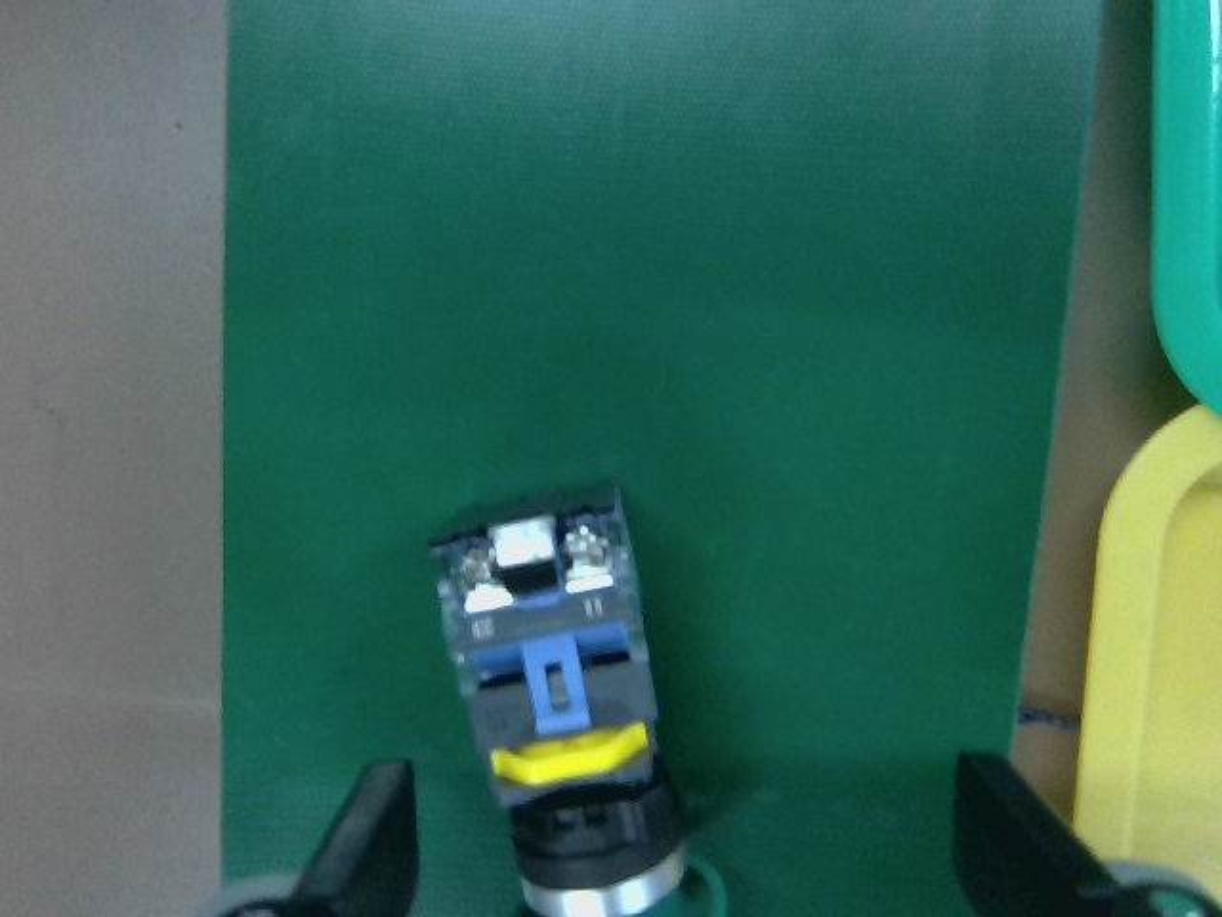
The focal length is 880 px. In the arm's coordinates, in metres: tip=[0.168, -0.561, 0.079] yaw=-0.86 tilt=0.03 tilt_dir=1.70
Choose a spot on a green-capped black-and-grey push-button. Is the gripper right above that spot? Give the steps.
Green-capped black-and-grey push-button: at (556, 709)
Going straight down, the gripper lands at: (681, 784)
Gap right in the picture: about -0.020 m
Gap up in the picture: about 0.023 m
Picture right, in the arm's axes = (cos(yaw), sin(yaw)) = (cos(-0.86), sin(-0.86)) = (0.652, -0.758)
Picture up, in the arm's axes = (-sin(yaw), cos(yaw)) = (0.758, 0.652)
Move = gap right * picture right + gap up * picture up = -0.020 * (0.652, -0.758) + 0.023 * (0.758, 0.652) = (0.004, 0.030) m
New position = tip + move = (0.168, -0.561) + (0.004, 0.030) = (0.172, -0.531) m
Distance to move = sqrt(0.004^2 + 0.030^2) = 0.030 m
Lined up (within 0.02 m)? 0.030 >= 0.02, so no
